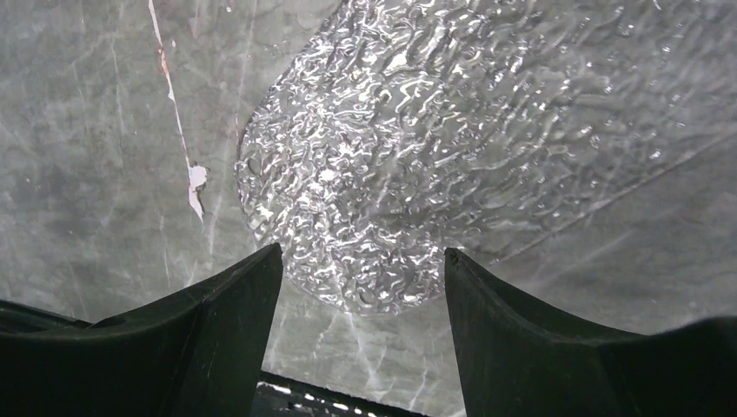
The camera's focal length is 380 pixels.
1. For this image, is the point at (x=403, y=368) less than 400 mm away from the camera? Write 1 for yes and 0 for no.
1
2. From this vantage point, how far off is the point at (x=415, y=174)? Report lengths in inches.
6.2 in, roughly.
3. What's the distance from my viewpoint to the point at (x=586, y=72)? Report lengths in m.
Somewhere near 0.123 m.
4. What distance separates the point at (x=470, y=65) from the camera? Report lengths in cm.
Depth: 13.5 cm.
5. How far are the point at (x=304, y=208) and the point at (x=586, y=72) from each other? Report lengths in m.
approx 0.127 m
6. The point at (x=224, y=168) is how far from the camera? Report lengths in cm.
19.1 cm or so.
